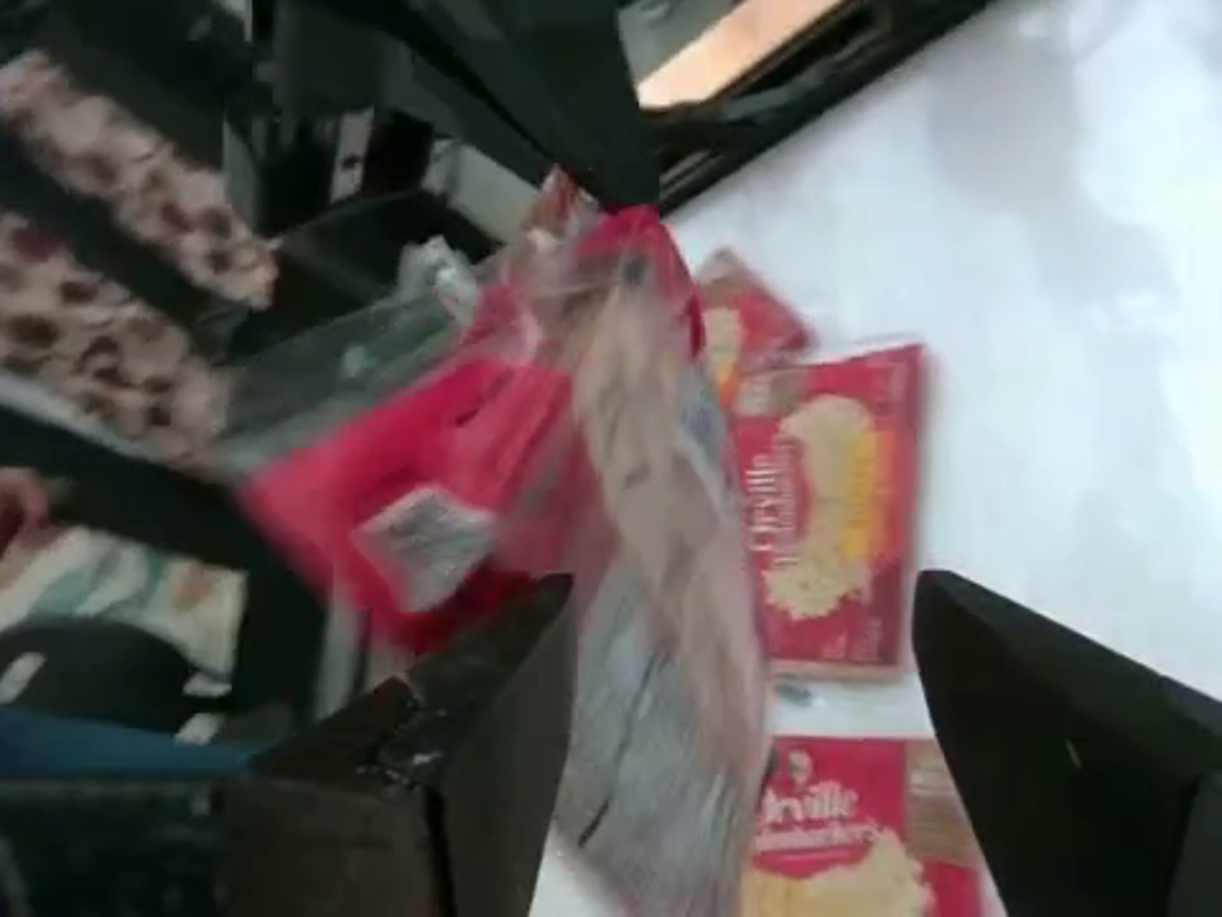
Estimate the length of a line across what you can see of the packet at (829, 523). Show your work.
Actual size ≈ 16.0 cm
Endpoints: (829, 362), (829, 676)
Size in pixels = 676 - 362 = 314 px
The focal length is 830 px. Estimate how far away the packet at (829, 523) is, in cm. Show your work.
Distance from the camera = focal length × actual size / size in pixels = 830 × 16.0 / 314 = 42.3 cm
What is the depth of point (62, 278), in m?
2.078
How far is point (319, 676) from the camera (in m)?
2.269
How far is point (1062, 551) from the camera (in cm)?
33.0
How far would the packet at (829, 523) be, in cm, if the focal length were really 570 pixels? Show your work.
Distance from the camera = focal length × actual size / size in pixels = 570 × 16.0 / 314 = 29.0 cm
